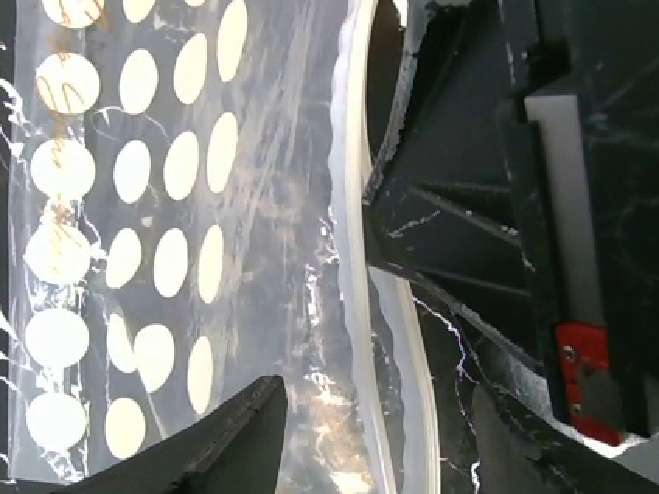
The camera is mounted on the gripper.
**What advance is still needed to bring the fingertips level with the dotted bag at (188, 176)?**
Close to 6.3 in.

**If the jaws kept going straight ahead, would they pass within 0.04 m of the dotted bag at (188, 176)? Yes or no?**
no

